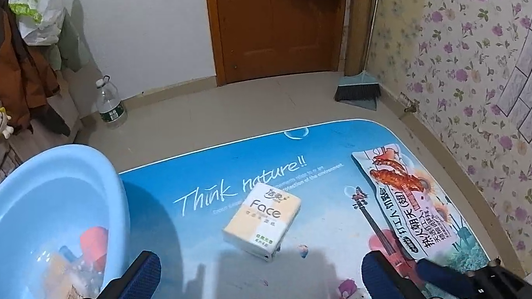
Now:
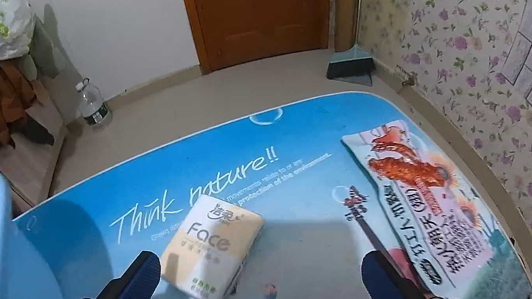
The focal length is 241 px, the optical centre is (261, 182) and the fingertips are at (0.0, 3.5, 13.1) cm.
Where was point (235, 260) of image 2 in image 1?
[284, 224]
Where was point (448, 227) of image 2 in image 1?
[424, 218]
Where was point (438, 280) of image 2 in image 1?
[415, 250]
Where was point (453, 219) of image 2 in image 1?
[428, 214]
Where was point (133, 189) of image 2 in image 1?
[191, 177]
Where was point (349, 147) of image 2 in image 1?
[357, 160]
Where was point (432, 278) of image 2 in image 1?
[411, 248]
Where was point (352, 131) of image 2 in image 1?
[359, 149]
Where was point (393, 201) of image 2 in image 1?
[386, 198]
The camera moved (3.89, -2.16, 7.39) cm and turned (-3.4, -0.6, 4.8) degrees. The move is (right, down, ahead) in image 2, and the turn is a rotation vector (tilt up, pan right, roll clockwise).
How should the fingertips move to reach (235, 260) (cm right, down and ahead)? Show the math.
Match in image 1: (284, 224)
Lens distortion: small
With the camera's turn undone = (284, 224) rotated by (3.4, 0.6, -4.8) degrees = (289, 207)
Shift in x = 289 - 235 = 54 px
Pixels from centre = 289 - 261 = 28 px
Depth = (focal length × move right - pixels from centre × move ahead) / shift = (241 × 3.89 - 28 × 7.39) / 54 = (937.49 - 206.92) / 54 = 730.57 / 54 = 13.5 cm
Right of the camera = (x - centre x) × depth / focal length = (235 - 261) × 13.5 / 241 = -1.5 cm
Down from the camera = (y - centre y) × depth / focal length = (260 - 182) × 13.5 / 241 = 4.4 cm
From the fingertips = (right, down, depth) - fingertips = (-1.5, 4.4, 13.5) - (0.0, 3.5, 13.1) = (-1.5, 0.9, 0.4) cm
Between the fingers? maybe
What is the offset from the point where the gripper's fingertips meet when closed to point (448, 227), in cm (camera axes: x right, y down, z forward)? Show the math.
Match in image 1: (424, 218)
Lens distortion: too large to triangulate
Depth ≈ 13.5 cm
Right of the camera ≈ 13.7 cm
Down from the camera ≈ 3.3 cm
From the fingertips = (right, down, depth) - fingertips = (13.7, 3.3, 13.5) - (0.0, 3.5, 13.1) = (13.7, -0.2, 0.4) cm
Between the fingers? no
